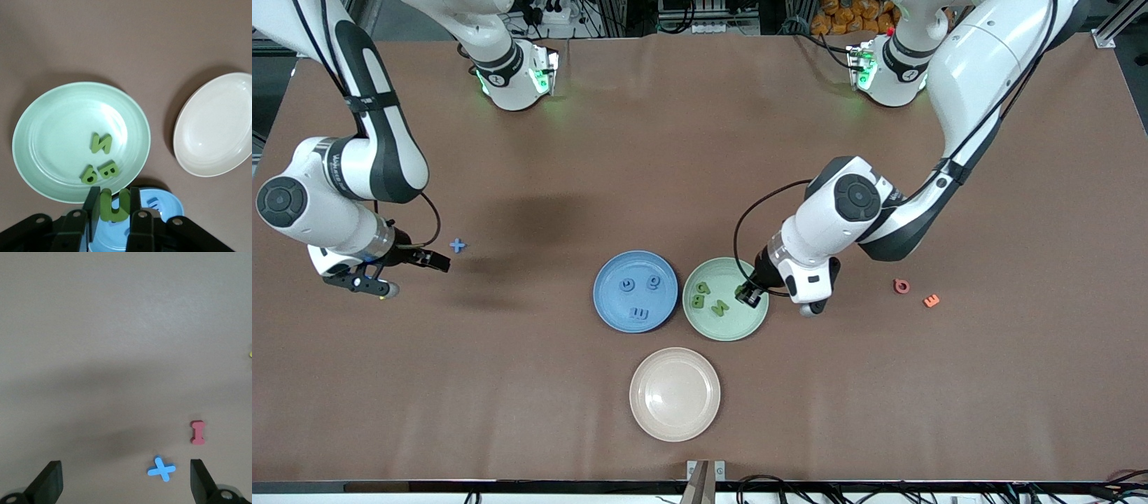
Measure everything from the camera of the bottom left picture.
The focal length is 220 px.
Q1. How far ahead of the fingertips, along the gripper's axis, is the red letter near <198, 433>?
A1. 12 centimetres.

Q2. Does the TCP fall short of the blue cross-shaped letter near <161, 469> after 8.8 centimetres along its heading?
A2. Yes.

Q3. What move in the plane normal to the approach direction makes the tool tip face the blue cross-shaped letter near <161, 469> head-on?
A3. Right by 4 centimetres; down by 7 centimetres.

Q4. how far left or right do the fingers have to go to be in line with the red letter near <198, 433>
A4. Right by 9 centimetres.

